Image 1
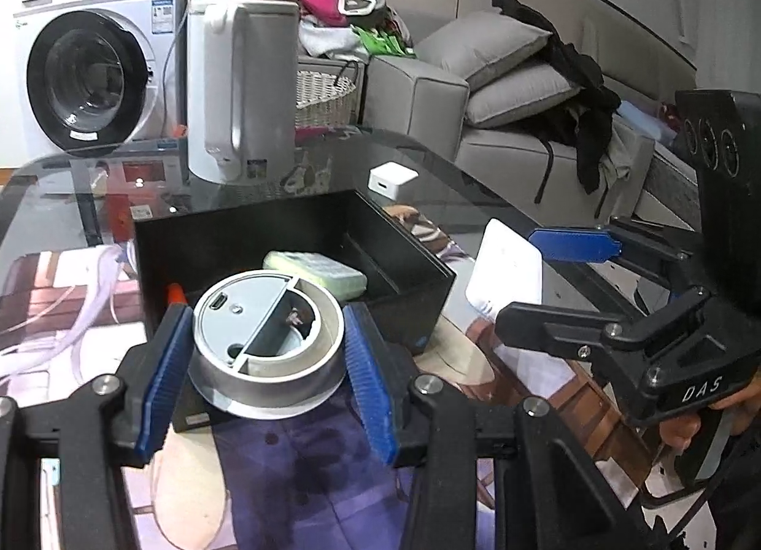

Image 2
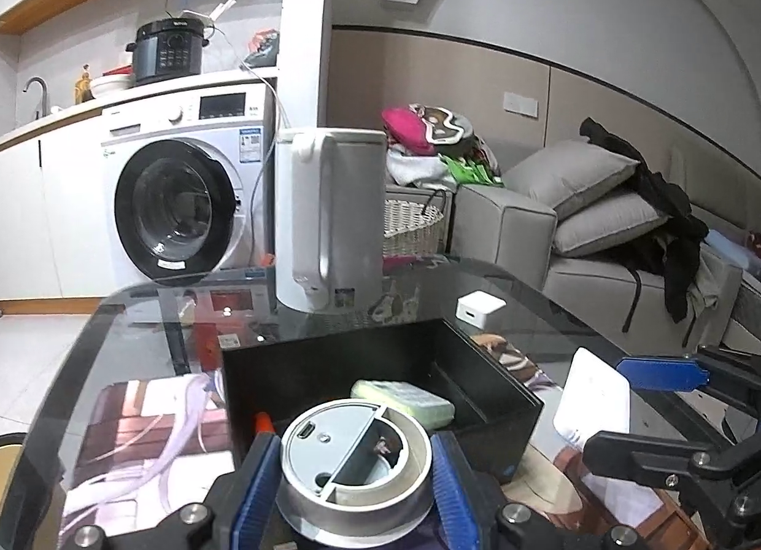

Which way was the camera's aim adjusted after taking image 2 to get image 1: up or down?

Down.

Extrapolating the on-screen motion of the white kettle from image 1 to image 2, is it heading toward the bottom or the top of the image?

The bottom.

